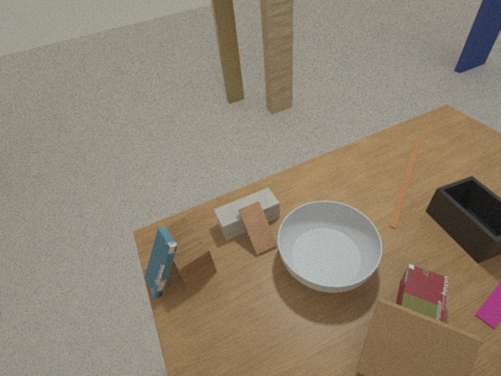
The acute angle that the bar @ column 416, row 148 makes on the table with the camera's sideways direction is 61°.
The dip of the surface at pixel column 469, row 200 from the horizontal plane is 90°.
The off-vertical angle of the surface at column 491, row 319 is 89°.
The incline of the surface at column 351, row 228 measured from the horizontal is 54°.
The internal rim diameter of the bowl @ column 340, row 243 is 17.0 cm.
